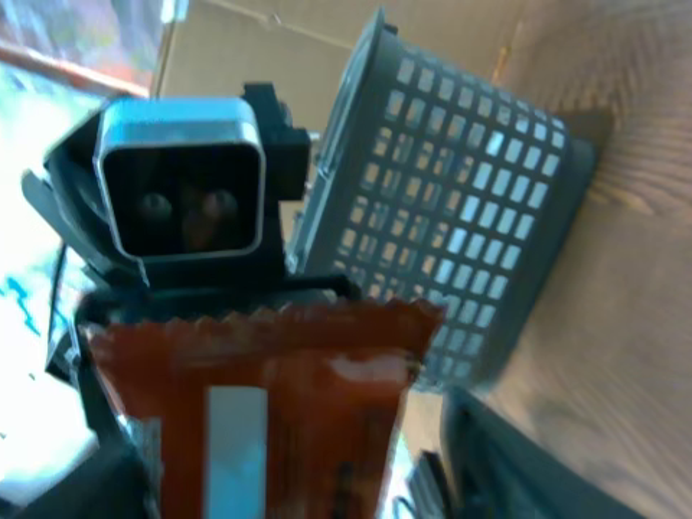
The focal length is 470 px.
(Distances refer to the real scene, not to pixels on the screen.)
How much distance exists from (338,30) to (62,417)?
77.3 centimetres

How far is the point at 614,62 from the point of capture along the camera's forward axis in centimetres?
55.0

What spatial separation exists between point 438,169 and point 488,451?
0.437m

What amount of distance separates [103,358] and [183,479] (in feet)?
0.073

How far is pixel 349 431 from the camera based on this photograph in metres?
0.069

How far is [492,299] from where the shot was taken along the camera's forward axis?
540 mm

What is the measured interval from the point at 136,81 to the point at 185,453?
929mm

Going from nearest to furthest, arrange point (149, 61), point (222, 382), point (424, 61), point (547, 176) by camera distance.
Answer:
point (222, 382) → point (424, 61) → point (547, 176) → point (149, 61)

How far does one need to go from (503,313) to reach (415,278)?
0.115 meters

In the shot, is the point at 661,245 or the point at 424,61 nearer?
the point at 661,245

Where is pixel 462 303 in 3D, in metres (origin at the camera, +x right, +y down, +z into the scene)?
(0.127, 0.049, 0.535)

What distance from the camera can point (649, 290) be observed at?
0.409 metres

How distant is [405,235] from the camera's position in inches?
19.65

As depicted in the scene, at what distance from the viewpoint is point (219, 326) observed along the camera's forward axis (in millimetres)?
64

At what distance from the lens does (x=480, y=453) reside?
0.247 ft

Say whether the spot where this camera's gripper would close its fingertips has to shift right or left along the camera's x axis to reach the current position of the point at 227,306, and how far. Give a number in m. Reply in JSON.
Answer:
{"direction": "left", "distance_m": 0.029}

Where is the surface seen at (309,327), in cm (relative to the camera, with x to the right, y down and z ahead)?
(-0.5, 1.0, 6.6)

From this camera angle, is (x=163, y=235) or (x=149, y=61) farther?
(x=149, y=61)

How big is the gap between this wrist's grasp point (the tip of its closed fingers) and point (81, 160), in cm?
15.3

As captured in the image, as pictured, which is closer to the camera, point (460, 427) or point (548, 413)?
point (460, 427)

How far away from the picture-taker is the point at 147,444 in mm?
66

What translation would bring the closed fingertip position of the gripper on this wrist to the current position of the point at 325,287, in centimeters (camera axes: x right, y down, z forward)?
(0.2, -2.4, 7.9)

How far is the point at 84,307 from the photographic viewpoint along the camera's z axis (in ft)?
0.490

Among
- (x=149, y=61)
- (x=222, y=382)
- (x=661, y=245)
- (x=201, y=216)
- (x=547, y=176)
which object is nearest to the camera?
(x=222, y=382)

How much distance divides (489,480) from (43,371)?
0.278 m

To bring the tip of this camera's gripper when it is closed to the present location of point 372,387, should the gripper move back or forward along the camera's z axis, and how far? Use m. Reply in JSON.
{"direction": "back", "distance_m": 0.026}

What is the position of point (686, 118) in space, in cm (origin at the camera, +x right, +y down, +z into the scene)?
(29.0, -12.0, 42.7)
